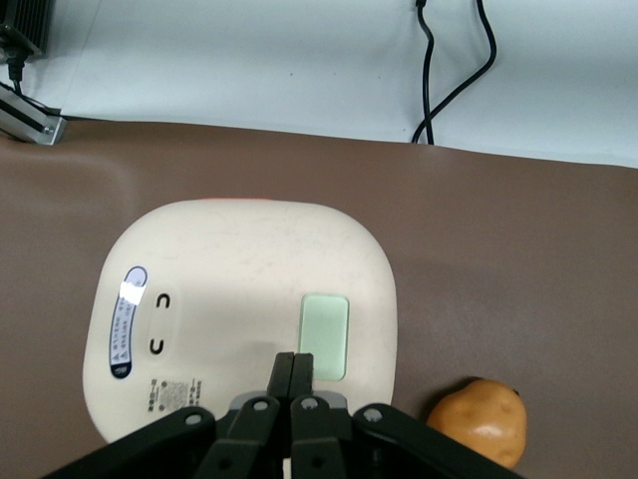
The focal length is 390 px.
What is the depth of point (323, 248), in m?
0.22
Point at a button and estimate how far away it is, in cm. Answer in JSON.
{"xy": [324, 311], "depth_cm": 20.5}
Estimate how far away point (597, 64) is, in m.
0.42
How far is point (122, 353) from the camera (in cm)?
21.4
